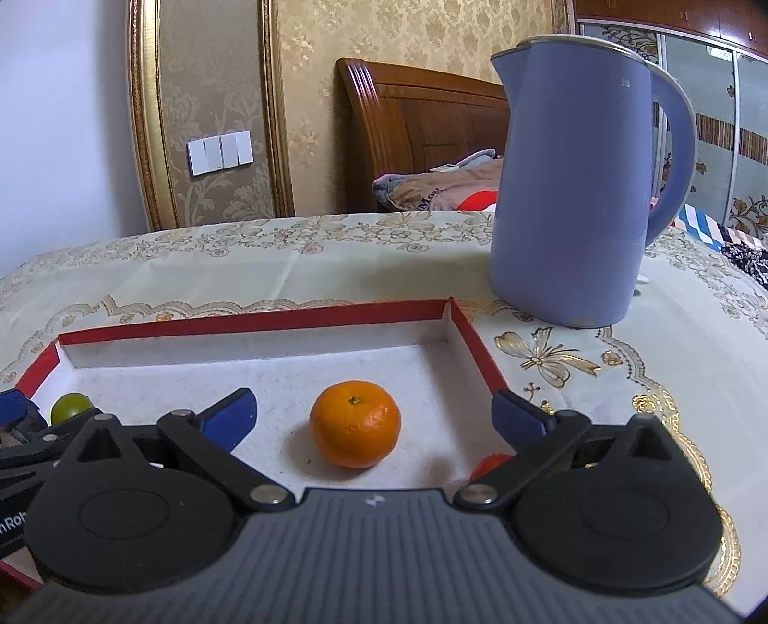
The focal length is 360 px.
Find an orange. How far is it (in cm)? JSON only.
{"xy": [354, 424], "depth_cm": 14.9}
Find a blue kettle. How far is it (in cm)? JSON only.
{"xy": [576, 202], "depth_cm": 22.7}
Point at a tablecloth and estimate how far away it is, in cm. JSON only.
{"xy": [552, 353], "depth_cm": 23.2}
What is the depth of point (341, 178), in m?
1.140
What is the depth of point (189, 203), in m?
0.798
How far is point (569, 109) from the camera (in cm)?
20.2
